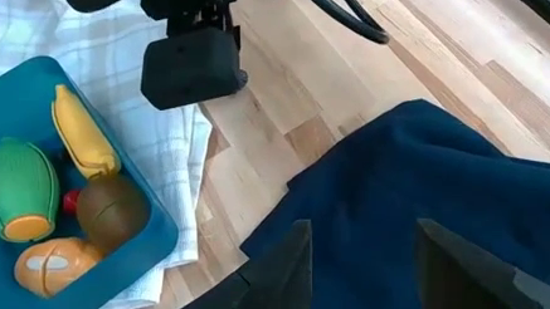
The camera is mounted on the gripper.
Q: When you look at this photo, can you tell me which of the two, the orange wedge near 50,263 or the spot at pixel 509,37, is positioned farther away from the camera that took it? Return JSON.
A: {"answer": "spot at pixel 509,37"}
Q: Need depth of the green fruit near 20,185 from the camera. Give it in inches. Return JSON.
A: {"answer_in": 13.0}
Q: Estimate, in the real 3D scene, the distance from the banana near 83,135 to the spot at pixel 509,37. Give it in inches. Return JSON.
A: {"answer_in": 15.3}
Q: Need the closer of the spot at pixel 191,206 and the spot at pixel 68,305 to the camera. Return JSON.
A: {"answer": "spot at pixel 68,305"}
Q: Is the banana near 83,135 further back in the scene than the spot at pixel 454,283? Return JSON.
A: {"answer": true}
